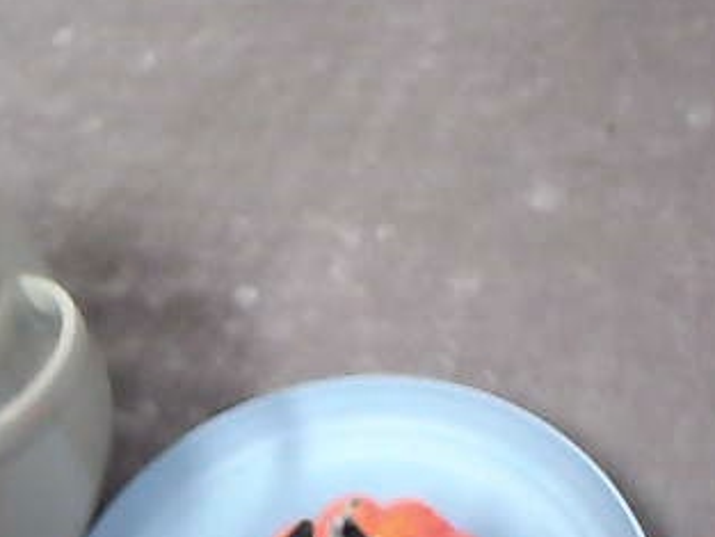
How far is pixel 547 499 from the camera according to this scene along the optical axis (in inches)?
14.01

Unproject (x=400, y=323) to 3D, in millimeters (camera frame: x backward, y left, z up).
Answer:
(-443, -19, -24)

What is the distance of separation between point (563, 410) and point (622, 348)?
0.126 feet

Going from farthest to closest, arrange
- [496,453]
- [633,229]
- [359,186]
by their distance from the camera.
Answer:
[359,186] > [633,229] > [496,453]

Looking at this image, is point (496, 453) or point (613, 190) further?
point (613, 190)

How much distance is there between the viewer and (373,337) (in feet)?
1.44

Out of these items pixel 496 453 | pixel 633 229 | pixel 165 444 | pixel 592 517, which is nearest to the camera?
pixel 592 517

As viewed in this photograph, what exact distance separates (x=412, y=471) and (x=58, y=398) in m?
0.14

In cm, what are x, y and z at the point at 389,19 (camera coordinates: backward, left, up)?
(-62.5, -1.9, 14.7)

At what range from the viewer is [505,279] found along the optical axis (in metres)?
0.45

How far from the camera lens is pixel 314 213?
0.51m

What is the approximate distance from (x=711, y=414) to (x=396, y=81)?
27.4 centimetres

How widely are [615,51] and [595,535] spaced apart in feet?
0.99

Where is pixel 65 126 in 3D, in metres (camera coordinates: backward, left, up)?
(-0.610, 0.172, 0.083)

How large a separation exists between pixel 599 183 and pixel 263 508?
220 mm

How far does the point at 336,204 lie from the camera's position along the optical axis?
0.51 m

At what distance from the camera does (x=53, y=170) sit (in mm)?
579

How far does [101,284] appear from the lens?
49.9 cm

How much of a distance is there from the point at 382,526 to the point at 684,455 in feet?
0.42

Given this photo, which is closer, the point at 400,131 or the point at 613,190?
the point at 613,190

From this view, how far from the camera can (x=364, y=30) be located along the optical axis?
0.62 metres

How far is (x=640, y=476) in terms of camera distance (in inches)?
14.44

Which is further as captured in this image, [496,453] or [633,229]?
[633,229]
